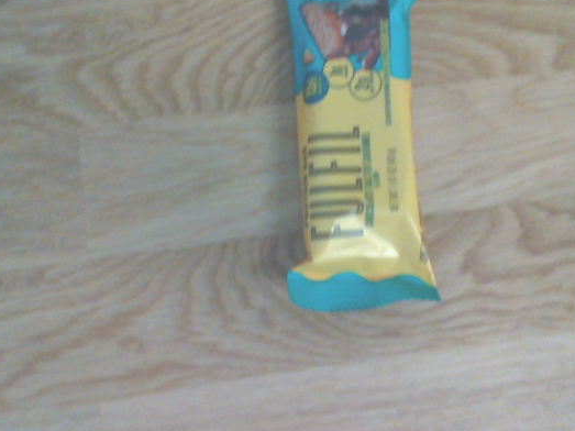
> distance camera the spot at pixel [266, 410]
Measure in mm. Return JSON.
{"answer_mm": 254}
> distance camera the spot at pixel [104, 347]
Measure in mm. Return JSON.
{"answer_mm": 252}
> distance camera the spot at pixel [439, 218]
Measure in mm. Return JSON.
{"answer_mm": 267}
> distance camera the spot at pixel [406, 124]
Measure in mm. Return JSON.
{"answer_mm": 250}
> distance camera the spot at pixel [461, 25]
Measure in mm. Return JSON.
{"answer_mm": 277}
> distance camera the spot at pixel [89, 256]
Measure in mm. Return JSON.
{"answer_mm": 256}
